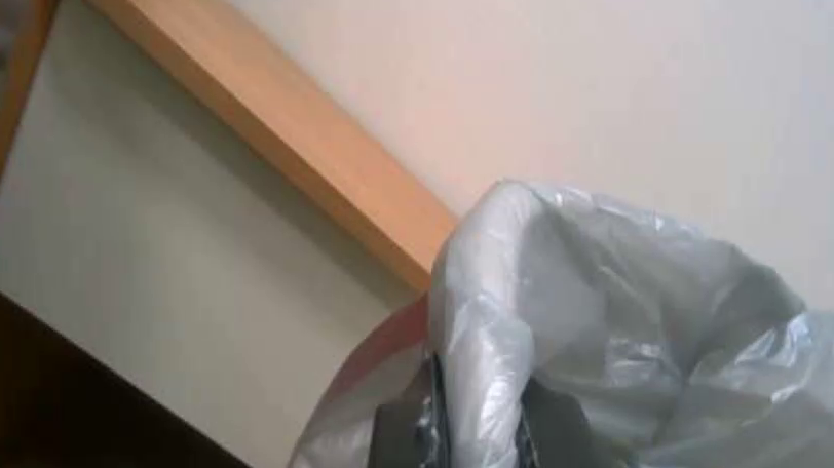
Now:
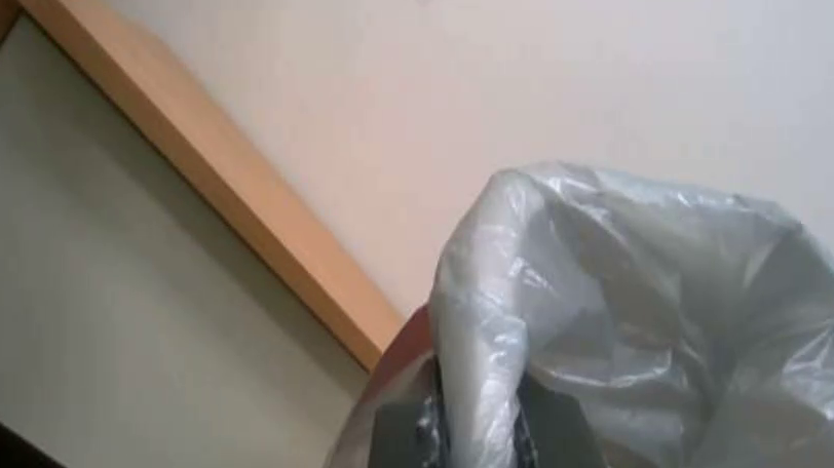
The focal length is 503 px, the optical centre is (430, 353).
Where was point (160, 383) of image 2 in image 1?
[222, 322]
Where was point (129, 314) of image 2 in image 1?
[189, 259]
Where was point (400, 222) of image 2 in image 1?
[480, 150]
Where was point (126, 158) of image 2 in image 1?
[169, 109]
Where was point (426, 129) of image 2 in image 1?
[503, 45]
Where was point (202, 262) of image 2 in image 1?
[246, 200]
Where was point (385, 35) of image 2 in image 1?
out of view
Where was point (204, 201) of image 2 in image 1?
[242, 140]
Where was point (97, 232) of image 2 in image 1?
[152, 184]
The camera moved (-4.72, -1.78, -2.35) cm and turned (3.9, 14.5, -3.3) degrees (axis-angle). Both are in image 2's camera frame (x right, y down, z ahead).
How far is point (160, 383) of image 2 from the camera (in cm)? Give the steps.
In image 1: (222, 322)
Lens distortion: small
With the camera's turn undone = (222, 322) rotated by (-3.9, -14.5, 3.3) degrees = (54, 337)
Disparity in x = 54 - 160 = -106 px
Pixels from centre = 54 - 430 = -376 px
Depth = (focal length * move right - pixels from centre * move ahead) / disparity = (503 * (-4.72) - (-376) * (-2.35)) / (-106) = (-2374.16 - 883.6) / (-106) = -3257.76 / (-106) = 30.7 cm
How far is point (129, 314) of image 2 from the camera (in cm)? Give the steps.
In image 1: (189, 259)
Lens distortion: small, but non-square pixels can throw off triangulation
Depth ~ 29.1 cm
